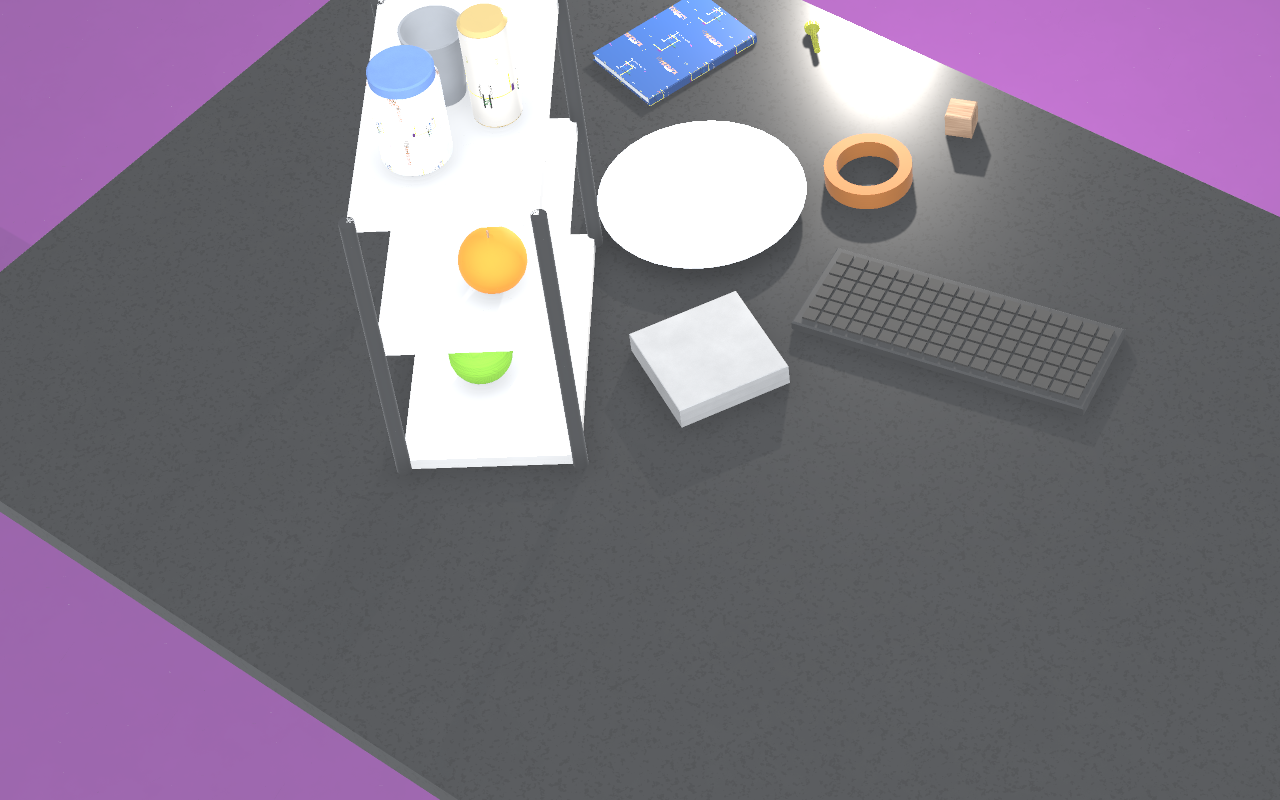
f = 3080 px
For the roll of tape @ (874, 192), the width is eleven centimetres.
Edge to edge, the plate @ (701, 194) spans twenty-five centimetres.
